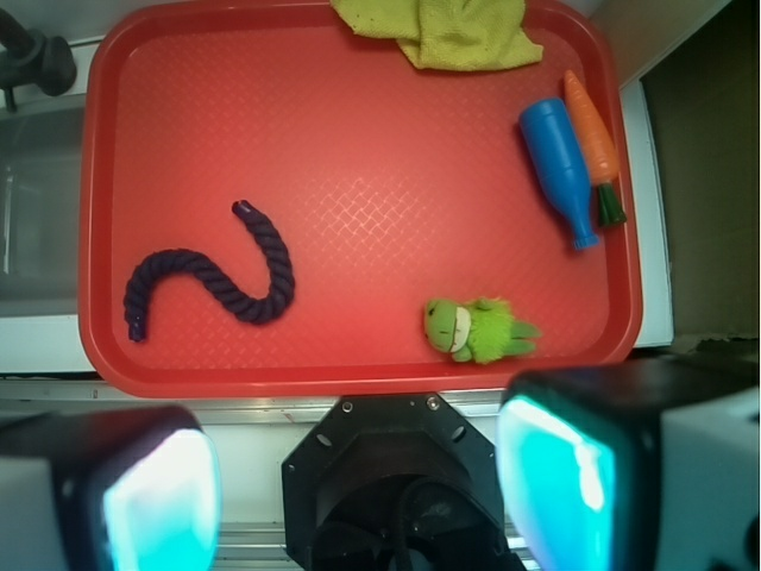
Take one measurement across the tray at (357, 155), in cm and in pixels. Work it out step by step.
Physical span ≈ 40.3 cm
Opposite edges: (81, 200), (631, 192)
Apparent span = sqrt((631 - 81)^2 + (200 - 192)^2) = 550 px
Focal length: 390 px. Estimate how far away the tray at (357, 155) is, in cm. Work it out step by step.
Depth = focal length * physical span / apparent span = 390 * 40.3 / 550 = 28.6 cm
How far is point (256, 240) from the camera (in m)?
0.28
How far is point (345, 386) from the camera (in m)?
0.27
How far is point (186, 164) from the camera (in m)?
0.29
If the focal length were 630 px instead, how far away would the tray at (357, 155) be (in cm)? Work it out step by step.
Depth = focal length * physical span / apparent span = 630 * 40.3 / 550 = 46.2 cm
